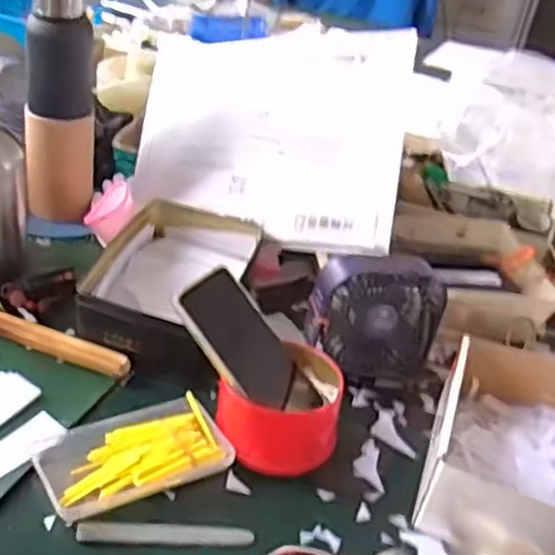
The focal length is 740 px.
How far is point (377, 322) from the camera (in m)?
0.695
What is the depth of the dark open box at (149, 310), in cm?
78.0
